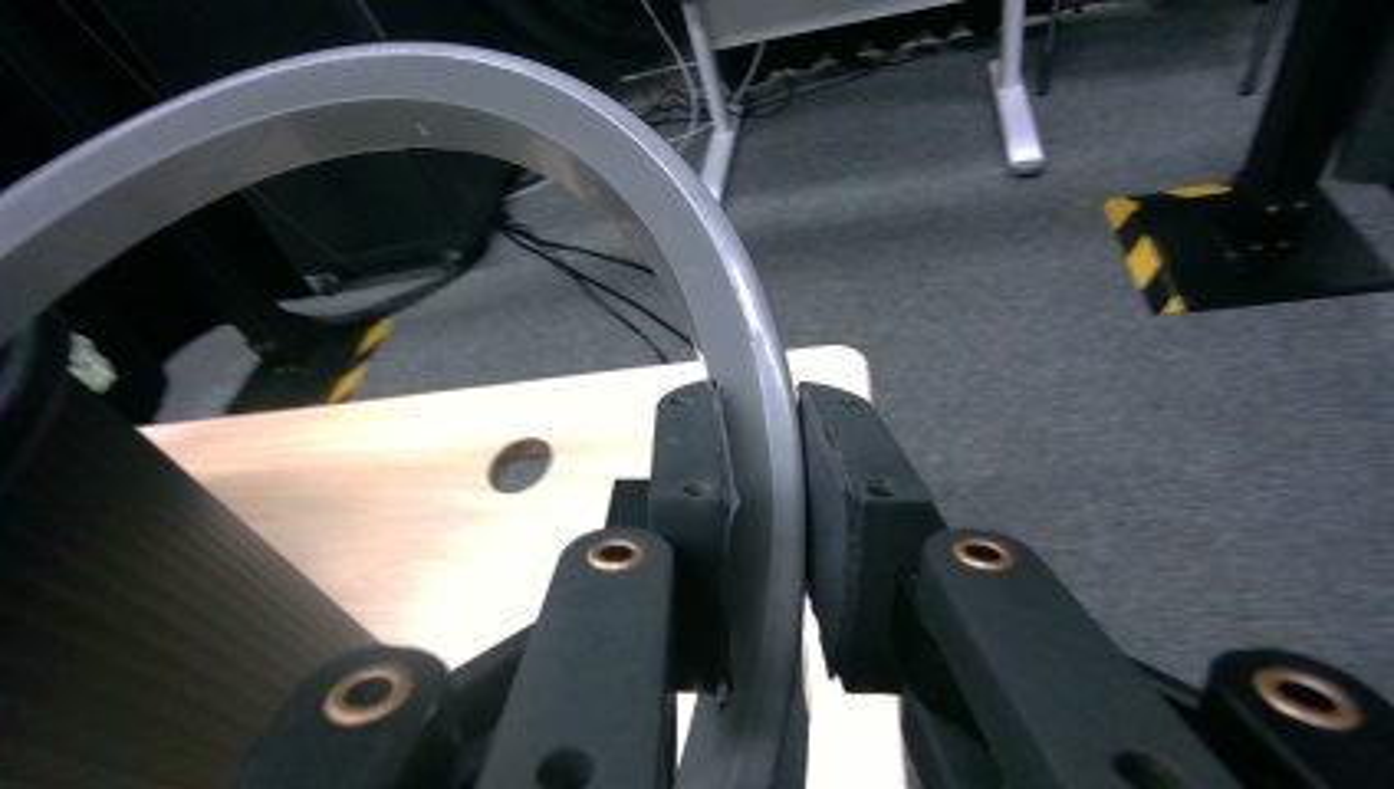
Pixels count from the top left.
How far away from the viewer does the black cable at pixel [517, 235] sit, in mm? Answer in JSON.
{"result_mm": 1972}

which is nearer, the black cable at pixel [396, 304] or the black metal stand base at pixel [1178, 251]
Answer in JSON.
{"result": "black metal stand base"}

